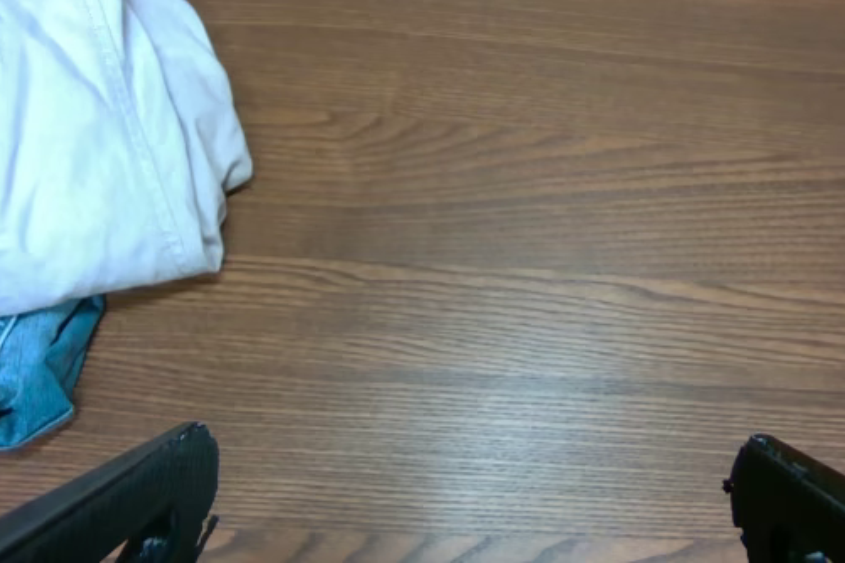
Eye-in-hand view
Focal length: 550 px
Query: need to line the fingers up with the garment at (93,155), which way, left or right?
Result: left
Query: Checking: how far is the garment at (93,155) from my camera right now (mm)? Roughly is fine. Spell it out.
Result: two hundred ninety-nine millimetres
